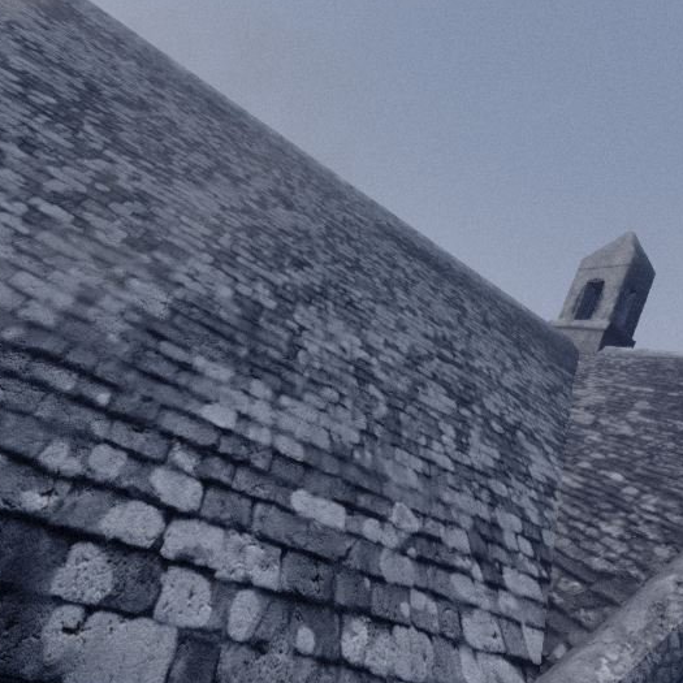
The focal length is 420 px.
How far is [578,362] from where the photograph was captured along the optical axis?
11248 mm

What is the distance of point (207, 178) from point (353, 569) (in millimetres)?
5288

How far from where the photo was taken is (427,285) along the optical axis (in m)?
8.37

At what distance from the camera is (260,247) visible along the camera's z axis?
5.50 m

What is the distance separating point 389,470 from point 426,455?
697mm

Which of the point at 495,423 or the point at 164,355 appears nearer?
the point at 164,355

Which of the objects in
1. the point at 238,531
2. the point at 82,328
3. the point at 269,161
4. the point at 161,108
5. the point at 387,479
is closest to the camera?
the point at 238,531

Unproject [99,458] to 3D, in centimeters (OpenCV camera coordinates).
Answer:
(-161, 77, 278)

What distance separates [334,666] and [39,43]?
8.22 m

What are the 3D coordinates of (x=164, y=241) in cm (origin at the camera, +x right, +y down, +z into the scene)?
(-193, -110, 444)

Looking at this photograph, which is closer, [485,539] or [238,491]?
[238,491]

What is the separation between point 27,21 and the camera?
19.4 ft

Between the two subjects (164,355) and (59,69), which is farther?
(59,69)

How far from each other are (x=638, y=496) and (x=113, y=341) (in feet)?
21.8

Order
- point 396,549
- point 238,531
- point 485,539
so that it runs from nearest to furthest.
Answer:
point 238,531, point 396,549, point 485,539

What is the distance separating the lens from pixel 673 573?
4.33m

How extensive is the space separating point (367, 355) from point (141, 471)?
3148 mm

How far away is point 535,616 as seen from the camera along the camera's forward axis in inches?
172

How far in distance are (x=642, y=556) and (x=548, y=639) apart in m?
1.58

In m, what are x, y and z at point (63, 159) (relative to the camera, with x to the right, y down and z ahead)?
(-2.98, -1.96, 4.30)

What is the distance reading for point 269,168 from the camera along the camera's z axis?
7648mm

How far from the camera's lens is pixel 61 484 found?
257 centimetres

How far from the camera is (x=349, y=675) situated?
2913mm
